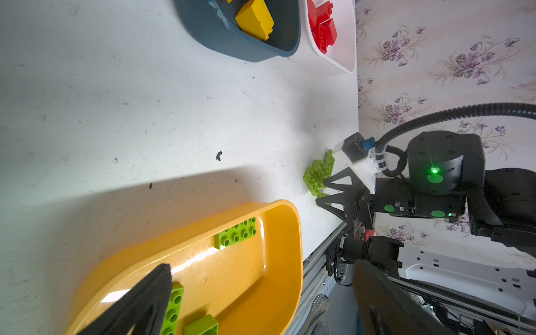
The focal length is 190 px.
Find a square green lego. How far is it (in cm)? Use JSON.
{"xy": [243, 232], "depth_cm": 25.6}
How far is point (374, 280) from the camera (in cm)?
8.0
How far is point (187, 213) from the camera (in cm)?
21.3
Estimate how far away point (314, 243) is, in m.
0.44
